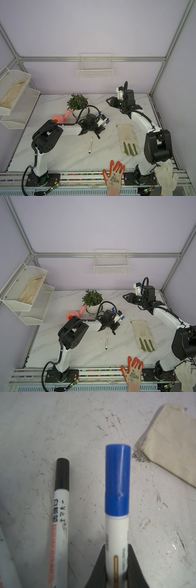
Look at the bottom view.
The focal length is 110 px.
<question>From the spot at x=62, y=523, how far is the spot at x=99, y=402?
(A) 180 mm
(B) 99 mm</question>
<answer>(A) 180 mm</answer>
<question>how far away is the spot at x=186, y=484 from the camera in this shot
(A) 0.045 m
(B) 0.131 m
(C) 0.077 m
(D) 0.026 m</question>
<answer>(B) 0.131 m</answer>
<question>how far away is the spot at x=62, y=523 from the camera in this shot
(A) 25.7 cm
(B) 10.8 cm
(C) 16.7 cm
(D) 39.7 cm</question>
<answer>(B) 10.8 cm</answer>
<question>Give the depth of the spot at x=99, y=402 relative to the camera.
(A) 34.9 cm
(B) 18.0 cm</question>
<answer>(B) 18.0 cm</answer>
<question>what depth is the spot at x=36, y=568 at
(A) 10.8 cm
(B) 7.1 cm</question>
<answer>(A) 10.8 cm</answer>
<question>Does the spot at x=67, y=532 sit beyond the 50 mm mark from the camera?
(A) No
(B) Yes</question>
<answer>(B) Yes</answer>
